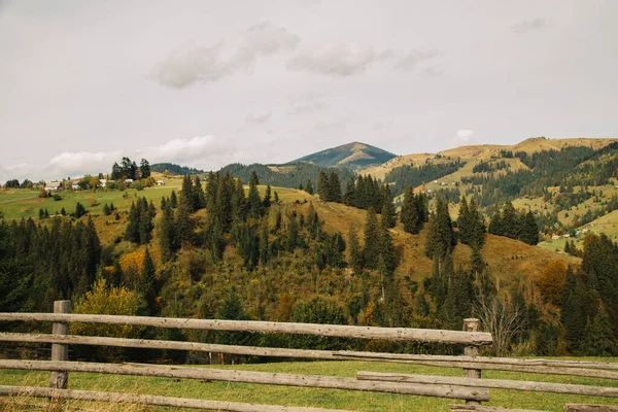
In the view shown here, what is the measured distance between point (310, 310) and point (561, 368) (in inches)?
2400

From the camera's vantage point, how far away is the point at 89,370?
24.8 ft

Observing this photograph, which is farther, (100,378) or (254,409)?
(100,378)

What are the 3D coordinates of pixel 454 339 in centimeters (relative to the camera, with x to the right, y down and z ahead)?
(242, 222, 618)

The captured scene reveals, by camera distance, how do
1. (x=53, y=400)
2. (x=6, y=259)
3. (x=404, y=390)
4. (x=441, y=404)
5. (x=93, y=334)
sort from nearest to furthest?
1. (x=404, y=390)
2. (x=53, y=400)
3. (x=441, y=404)
4. (x=6, y=259)
5. (x=93, y=334)

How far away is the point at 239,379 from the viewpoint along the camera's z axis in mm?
6738

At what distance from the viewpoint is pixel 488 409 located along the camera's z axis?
6098 mm

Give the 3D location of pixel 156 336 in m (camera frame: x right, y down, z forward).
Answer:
(-23.42, 19.95, 57.00)

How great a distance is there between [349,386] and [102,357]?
29549 mm

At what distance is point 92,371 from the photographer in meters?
7.68

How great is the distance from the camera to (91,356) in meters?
27.0

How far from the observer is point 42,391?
7422 mm

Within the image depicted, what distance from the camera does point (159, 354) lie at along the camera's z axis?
39.0m

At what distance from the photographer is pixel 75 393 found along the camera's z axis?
23.9 feet

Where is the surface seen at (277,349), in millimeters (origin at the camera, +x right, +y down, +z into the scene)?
(-566, 2590, 6711)

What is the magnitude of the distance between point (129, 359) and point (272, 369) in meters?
21.1

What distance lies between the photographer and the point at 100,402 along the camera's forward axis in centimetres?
708

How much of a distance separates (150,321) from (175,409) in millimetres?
1974

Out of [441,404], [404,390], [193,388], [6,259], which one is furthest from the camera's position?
[6,259]

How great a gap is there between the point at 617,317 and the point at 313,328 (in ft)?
295

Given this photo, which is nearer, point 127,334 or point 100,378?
point 100,378

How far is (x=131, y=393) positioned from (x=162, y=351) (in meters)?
36.5
